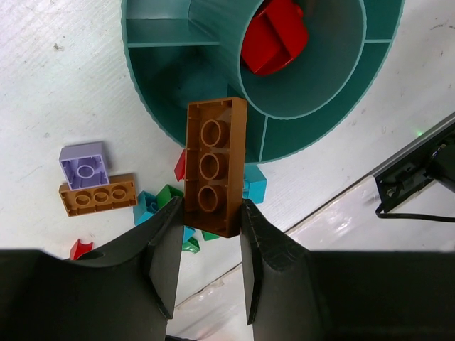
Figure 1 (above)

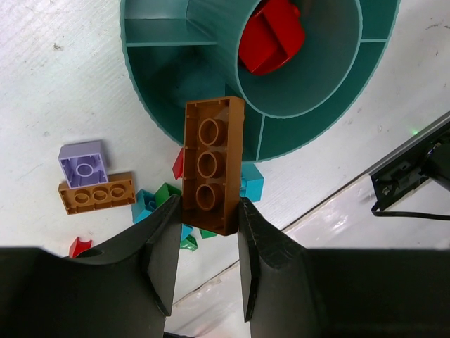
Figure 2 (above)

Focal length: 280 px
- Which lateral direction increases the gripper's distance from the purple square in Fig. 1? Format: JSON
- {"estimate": "right"}
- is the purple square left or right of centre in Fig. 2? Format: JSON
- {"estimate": "left"}
